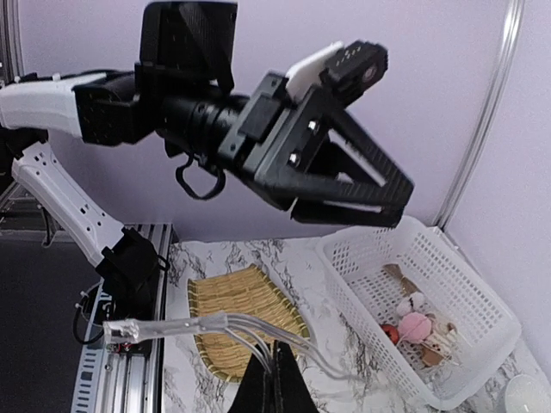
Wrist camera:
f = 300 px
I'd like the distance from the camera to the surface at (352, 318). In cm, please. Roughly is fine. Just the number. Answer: 45
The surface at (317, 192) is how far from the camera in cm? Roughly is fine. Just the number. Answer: 15
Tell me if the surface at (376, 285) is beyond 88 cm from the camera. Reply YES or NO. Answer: NO
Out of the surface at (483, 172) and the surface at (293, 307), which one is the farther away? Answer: surface at (483, 172)
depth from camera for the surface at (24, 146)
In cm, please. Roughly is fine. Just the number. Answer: 31
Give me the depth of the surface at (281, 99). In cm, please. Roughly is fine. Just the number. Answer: 16
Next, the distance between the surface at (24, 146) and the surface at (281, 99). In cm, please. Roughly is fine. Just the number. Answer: 37
